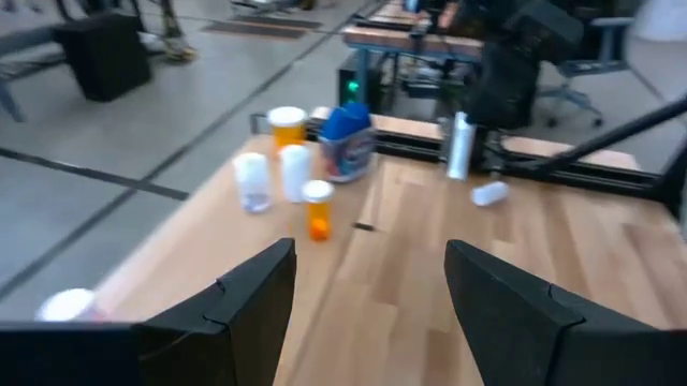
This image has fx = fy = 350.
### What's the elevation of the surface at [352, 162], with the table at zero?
It's 18.1 cm up.

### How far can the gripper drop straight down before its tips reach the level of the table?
I'd estimate 32.8 cm.

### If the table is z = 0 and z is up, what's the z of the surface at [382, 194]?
It's 0.0 cm up.

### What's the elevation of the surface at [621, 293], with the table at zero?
It's 0.0 cm up.

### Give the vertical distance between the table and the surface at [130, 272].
It's 15.0 cm up.

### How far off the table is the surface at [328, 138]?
It's 21.3 cm up.

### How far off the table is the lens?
It's 41.0 cm up.

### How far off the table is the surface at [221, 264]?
It's 14.9 cm up.

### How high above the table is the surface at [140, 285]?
Its height is 15.0 cm.

